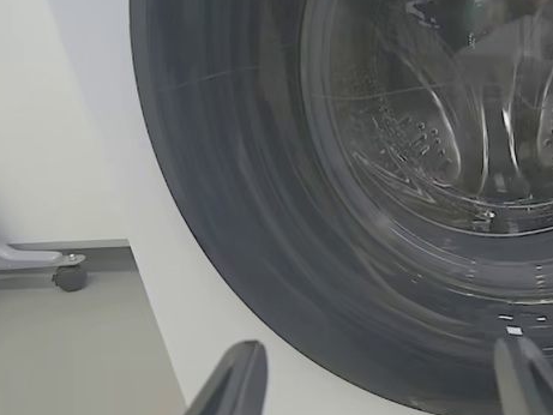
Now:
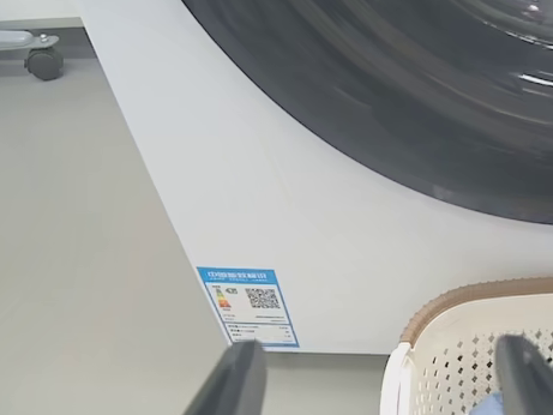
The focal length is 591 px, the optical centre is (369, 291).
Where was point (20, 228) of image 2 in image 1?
out of view
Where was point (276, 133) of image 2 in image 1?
[285, 358]
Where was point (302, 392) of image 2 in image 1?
out of view
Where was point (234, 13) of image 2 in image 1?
[261, 284]
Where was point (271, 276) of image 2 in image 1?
out of view
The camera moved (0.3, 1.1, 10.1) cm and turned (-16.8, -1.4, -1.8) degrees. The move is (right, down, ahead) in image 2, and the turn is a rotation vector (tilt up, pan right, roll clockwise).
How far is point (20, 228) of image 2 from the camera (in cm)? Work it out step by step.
Same point in image 1: out of view, so can't triangulate
Estimated depth ≈ 70.2 cm
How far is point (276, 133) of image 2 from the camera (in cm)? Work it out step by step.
Same point in image 1: (285, 358)
Lens distortion: small
Corrected for the turn = (285, 358) rotated by (16.8, 1.4, 1.8) degrees = (300, 181)
Parallax in y = 181 − 133 = 48 px
Pixels from centre = 181 − 291 = -110 px
Depth = (focal length × move down − pixels from centre × move ahead) / parallax = (591 × 1.1 − (-110) × 10.1) / 48 = (650.1 − (-1111)) / 48 = 1761.1 / 48 = 36.7 cm
